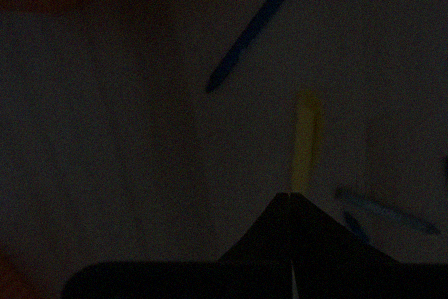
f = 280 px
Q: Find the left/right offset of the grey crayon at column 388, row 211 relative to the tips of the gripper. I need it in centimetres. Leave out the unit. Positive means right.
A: 7.4
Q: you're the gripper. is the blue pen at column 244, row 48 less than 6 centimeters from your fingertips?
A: nope
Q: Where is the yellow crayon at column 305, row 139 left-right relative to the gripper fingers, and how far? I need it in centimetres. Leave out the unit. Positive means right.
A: 1.4
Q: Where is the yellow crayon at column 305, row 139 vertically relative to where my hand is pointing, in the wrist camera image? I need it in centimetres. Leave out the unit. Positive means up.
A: 0.6
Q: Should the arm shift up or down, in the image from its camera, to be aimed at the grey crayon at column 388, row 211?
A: down
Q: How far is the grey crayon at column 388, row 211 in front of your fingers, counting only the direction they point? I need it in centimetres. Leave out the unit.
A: 7.6
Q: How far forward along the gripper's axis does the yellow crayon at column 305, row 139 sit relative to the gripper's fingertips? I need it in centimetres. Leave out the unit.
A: 7.7
